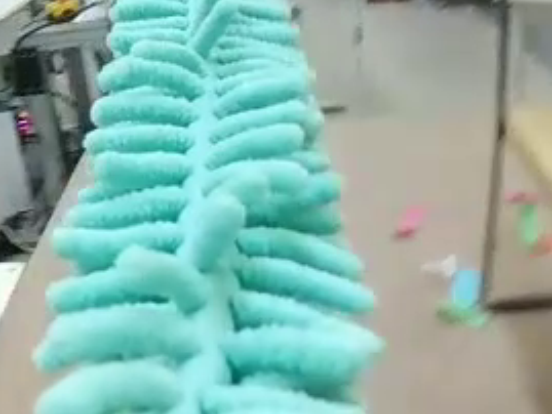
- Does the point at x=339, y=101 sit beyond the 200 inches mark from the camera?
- no
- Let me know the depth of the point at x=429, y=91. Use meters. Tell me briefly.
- The point at x=429, y=91 appears at a camera distance of 3.379 meters.
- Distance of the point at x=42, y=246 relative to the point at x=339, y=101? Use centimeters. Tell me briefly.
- The point at x=339, y=101 and the point at x=42, y=246 are 273.7 centimeters apart.
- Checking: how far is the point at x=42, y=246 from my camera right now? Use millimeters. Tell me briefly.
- The depth of the point at x=42, y=246 is 697 millimeters.
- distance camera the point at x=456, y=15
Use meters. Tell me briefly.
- Along the camera's viewing axis, the point at x=456, y=15 is 4.537 meters out.
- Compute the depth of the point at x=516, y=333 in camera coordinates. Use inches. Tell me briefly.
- In camera coordinates, the point at x=516, y=333 has a depth of 21.2 inches.
